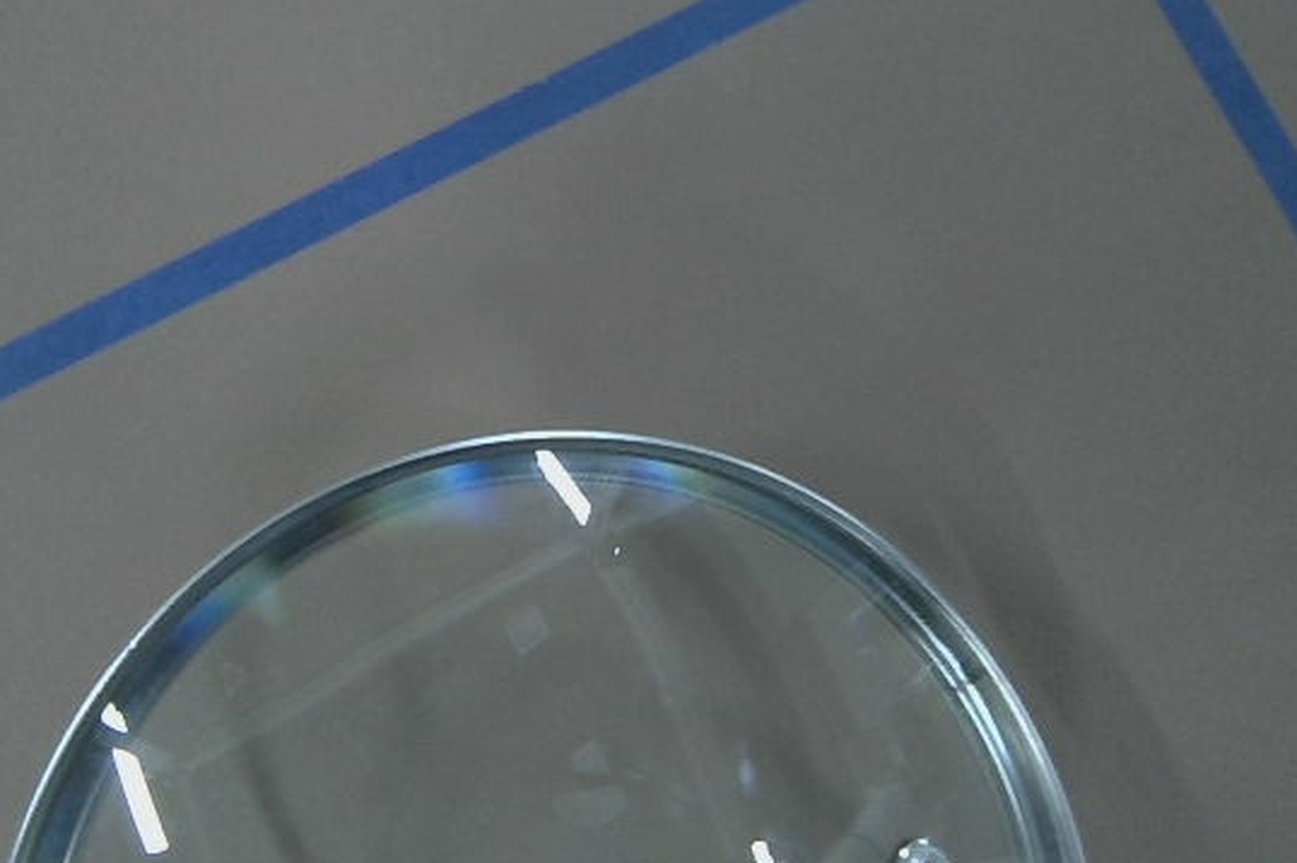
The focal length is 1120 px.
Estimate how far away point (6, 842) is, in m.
0.223
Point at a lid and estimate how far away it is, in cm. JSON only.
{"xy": [529, 680], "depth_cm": 22.1}
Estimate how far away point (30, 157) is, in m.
0.234
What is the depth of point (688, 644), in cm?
22.1
